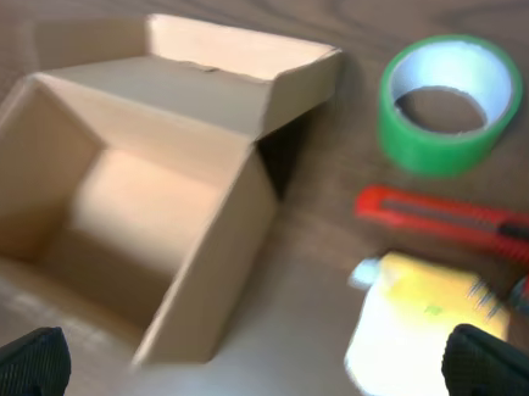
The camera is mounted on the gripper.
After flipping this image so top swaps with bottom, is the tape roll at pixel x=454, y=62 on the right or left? Right.
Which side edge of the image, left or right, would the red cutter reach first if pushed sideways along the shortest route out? Right.
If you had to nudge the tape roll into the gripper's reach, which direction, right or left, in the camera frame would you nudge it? Left.
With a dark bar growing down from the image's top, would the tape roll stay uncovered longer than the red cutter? No.
